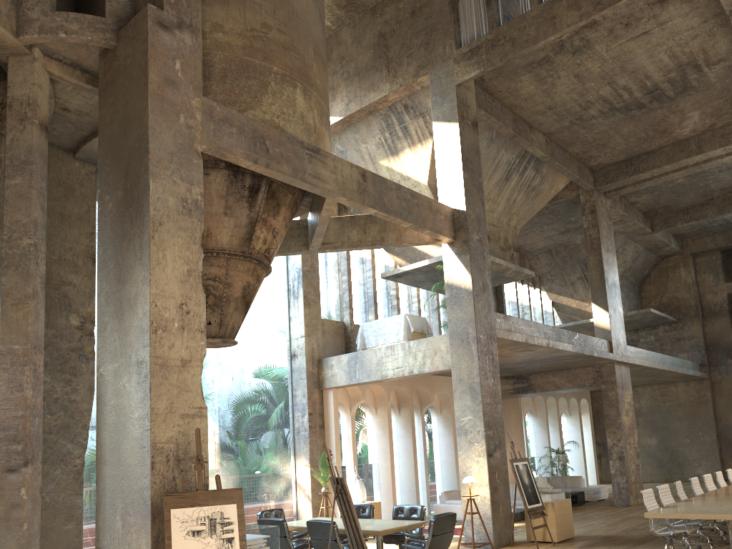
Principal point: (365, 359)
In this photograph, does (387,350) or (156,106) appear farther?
(387,350)

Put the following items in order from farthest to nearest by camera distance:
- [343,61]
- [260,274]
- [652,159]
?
[652,159]
[343,61]
[260,274]

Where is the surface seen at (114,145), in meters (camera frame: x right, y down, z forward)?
(-2.70, -2.29, 6.73)

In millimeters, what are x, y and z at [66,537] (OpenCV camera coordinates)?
(-4200, 2489, 8798)

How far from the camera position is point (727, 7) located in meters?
10.5

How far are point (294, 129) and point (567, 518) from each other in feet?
27.1

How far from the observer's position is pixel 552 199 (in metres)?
18.7

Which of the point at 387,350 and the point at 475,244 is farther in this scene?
the point at 387,350

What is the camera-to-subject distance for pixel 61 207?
9.07 meters

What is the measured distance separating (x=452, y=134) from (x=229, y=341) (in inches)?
239

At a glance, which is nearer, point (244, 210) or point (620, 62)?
point (244, 210)

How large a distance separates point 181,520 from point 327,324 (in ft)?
33.4

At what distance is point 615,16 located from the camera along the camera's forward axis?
11.4m

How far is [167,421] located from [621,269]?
2155 centimetres

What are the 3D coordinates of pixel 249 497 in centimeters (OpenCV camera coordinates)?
(-923, 1087, 4958)

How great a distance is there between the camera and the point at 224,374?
55645 mm

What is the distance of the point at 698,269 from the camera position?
24.6 metres

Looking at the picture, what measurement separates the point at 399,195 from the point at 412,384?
23.3ft

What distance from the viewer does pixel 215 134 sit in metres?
7.98

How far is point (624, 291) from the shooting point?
24198 mm

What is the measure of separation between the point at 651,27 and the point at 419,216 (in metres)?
5.77

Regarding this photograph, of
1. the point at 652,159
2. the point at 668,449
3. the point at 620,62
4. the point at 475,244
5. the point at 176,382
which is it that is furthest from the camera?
the point at 668,449

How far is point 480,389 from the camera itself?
11.4m
